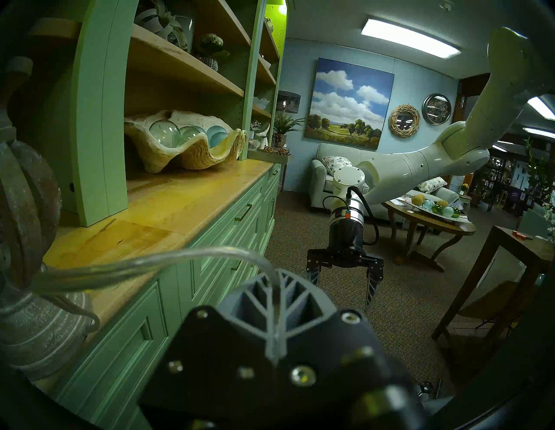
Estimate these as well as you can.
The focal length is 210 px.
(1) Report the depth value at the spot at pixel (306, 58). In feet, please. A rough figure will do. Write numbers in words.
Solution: Nine feet
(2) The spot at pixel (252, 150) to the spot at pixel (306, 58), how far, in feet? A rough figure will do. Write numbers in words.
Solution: Eight feet
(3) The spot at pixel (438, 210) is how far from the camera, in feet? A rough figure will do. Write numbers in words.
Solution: Five feet
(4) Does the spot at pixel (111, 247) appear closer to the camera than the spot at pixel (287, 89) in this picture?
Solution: Yes
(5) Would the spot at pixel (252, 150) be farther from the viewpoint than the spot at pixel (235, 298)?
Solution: Yes
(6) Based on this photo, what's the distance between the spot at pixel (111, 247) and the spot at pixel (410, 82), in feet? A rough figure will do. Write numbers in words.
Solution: Thirteen feet
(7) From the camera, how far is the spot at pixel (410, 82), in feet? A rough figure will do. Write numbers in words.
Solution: Nine feet
